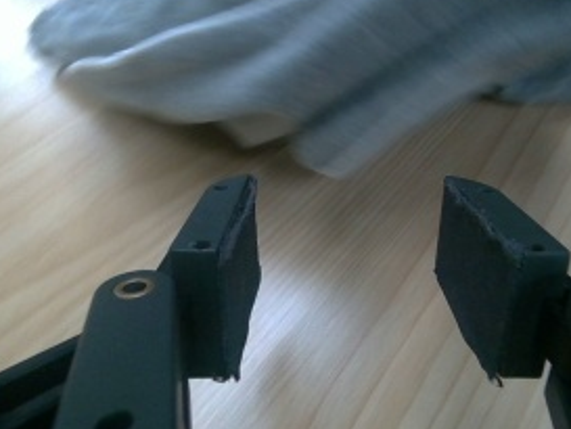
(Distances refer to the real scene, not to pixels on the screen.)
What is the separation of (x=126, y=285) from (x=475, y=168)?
0.15 m

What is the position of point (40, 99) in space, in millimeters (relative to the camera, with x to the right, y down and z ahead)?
(-107, -50, 208)

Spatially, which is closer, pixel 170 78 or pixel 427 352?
pixel 427 352

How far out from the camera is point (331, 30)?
146 millimetres

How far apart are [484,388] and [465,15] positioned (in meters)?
0.12

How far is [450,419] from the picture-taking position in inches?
5.31

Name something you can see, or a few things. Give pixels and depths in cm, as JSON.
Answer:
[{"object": "shorts", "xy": [379, 63], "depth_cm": 15.4}]

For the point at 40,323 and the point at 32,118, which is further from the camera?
the point at 32,118

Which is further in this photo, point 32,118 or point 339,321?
point 32,118

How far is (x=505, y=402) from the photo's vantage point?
136 millimetres

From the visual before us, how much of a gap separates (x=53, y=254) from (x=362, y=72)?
12.8cm

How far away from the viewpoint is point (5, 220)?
17.7cm

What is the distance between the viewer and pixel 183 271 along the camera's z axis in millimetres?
79

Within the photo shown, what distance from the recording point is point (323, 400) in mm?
140

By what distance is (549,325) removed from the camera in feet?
0.25

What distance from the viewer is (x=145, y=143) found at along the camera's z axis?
0.19 meters

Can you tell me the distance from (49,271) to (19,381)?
10.8 cm

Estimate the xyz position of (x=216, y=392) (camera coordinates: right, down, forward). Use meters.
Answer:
(-0.021, 0.056, 0.143)
